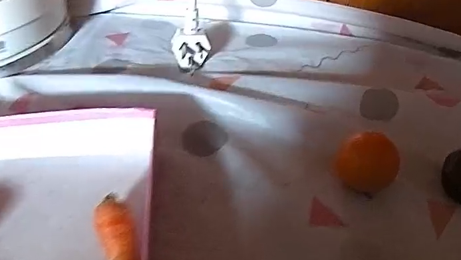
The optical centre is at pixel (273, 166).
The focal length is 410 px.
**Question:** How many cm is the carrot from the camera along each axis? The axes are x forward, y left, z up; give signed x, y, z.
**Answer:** (18.9, 7.6, -2.0)

